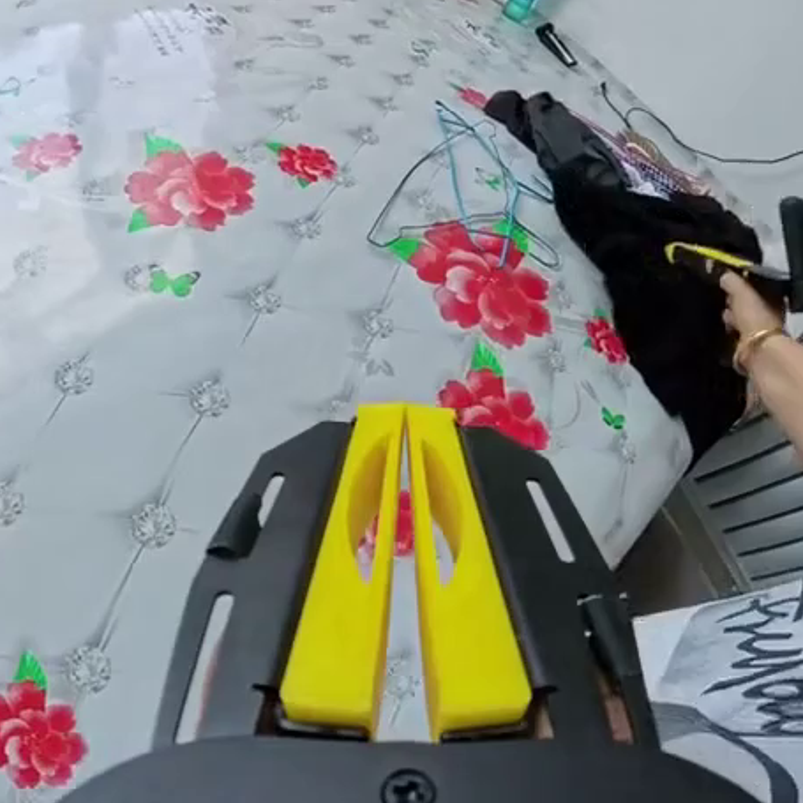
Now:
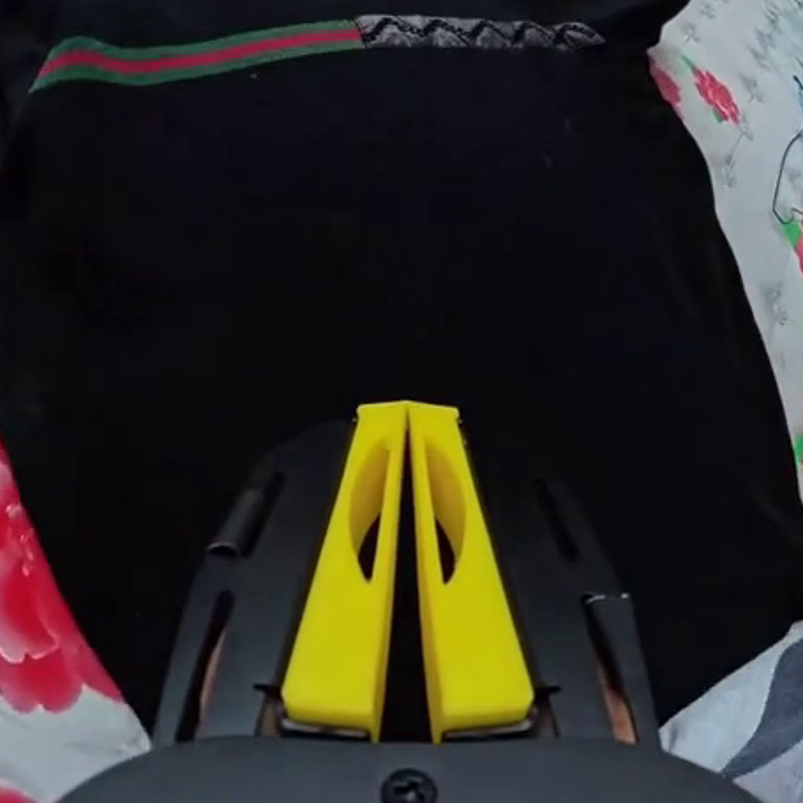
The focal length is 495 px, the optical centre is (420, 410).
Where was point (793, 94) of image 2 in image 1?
[429, 119]
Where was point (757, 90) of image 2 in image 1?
[371, 135]
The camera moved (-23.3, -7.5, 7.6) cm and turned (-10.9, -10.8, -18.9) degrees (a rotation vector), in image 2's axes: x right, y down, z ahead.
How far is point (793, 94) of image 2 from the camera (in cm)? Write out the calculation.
Same point in image 1: (429, 119)
Lens distortion: too large to triangulate
Depth ≈ 50.2 cm
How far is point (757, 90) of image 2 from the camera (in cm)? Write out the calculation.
Same point in image 1: (371, 135)
Lens distortion: too large to triangulate
Depth ≈ 45.3 cm
